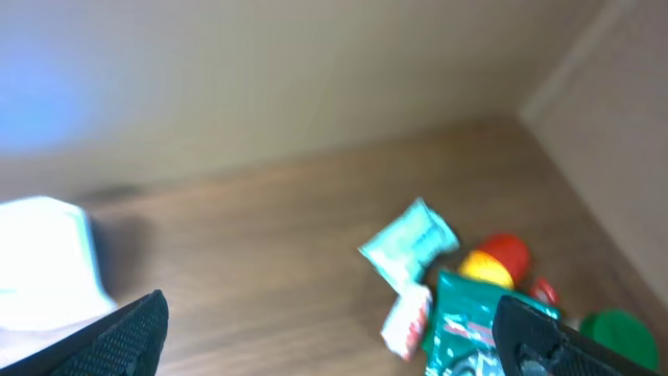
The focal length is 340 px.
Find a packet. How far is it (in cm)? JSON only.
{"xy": [404, 247], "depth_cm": 45.8}
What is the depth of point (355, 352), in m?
0.409
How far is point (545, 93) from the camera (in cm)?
57.6
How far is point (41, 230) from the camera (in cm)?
37.3
